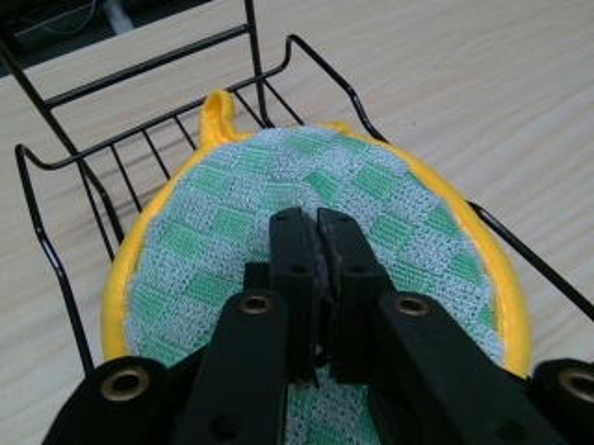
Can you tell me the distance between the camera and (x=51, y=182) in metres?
0.230

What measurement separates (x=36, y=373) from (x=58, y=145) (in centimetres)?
14.3

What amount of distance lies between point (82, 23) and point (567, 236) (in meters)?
1.743

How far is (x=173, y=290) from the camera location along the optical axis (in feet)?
0.387

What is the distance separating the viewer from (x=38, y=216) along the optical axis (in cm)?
14.6

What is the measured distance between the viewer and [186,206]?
0.137 m

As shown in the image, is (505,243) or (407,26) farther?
(407,26)

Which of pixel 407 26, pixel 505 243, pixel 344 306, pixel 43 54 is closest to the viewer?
pixel 344 306

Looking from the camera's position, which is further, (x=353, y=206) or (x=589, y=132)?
(x=589, y=132)

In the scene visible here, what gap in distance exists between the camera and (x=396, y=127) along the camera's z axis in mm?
241

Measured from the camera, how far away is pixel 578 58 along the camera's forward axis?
26.6cm

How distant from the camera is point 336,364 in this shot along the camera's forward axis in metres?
0.083

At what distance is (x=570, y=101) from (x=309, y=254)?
0.778ft

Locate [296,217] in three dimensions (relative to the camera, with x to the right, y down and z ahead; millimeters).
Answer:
(0, -1, 113)

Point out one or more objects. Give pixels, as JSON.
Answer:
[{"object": "black wire basket", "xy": [52, 254]}]

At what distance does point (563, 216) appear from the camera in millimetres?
204

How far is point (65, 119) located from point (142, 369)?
0.255 m

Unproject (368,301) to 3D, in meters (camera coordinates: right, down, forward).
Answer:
(0.014, 0.016, 0.081)
